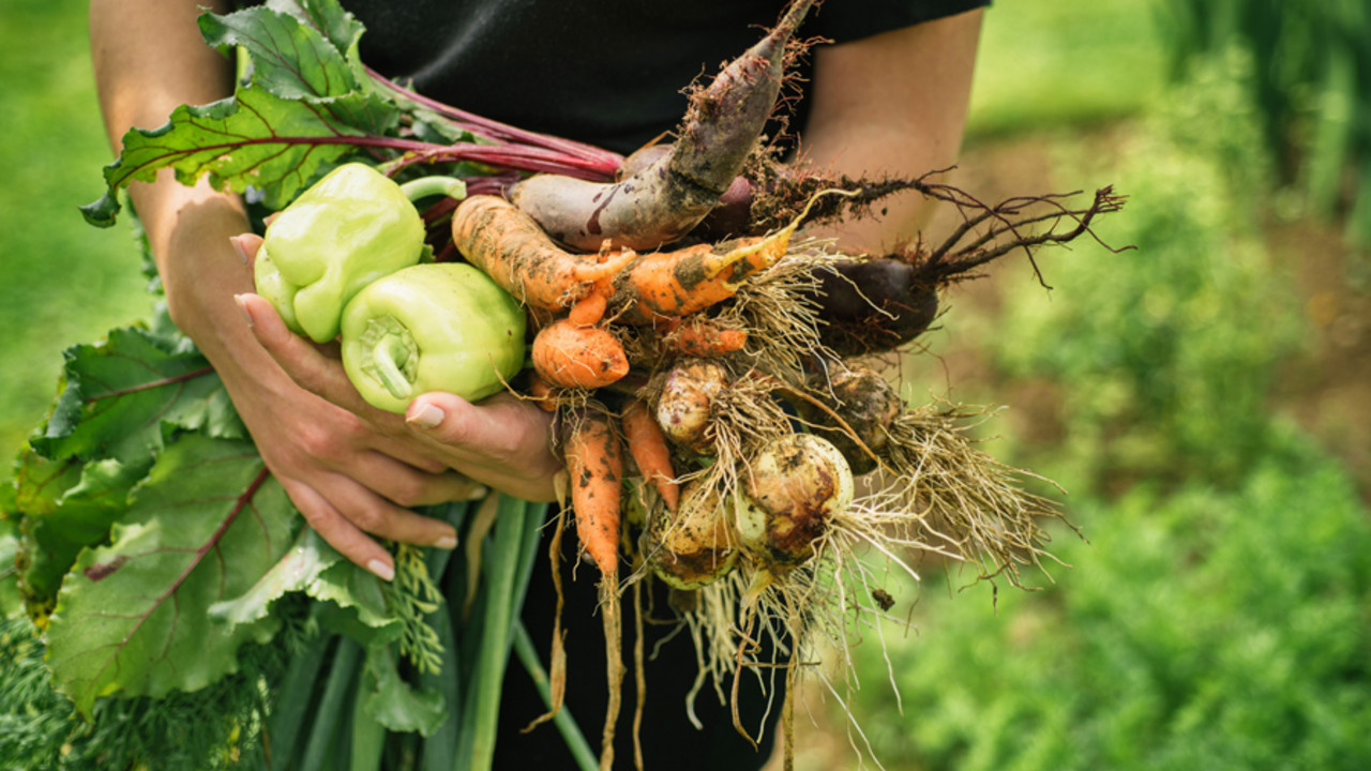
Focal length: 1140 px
<question>What is the depth value of the green bell pepper at <339, 243>? In cm, please. Digits only.</question>
<answer>48.8</answer>
<question>Let me know the depth of the orange carrot at <626, 269>. In cm, please. Digits only.</question>
<answer>50.4</answer>
<question>The onion at <792, 498> is how far from the camera? In cm, please. Digits only.</question>
<answer>48.6</answer>
<question>What's the depth to the carrot at <601, 541>? In cm, please. Digits only.</question>
<answer>51.7</answer>
<question>Can you tell how far the point at <588, 457> is from the camera? In cm, please. Digits only.</question>
<answer>51.6</answer>
<question>I'm wondering how far the onion at <792, 498> is from the carrot at <601, 541>. In cm, please. Digits only.</question>
<answer>9.2</answer>
